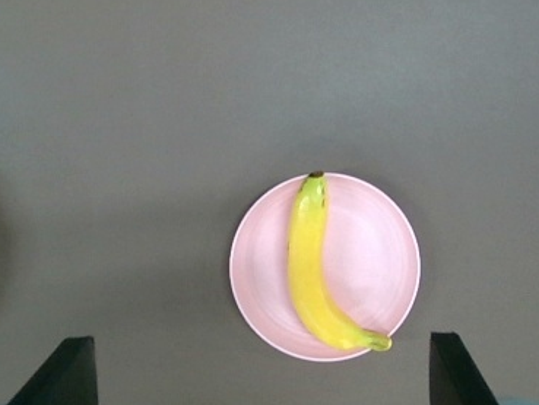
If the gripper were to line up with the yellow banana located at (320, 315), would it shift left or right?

right

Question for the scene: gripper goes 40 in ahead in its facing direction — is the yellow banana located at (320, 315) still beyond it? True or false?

false

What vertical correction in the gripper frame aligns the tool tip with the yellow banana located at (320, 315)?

down: 6.7 in

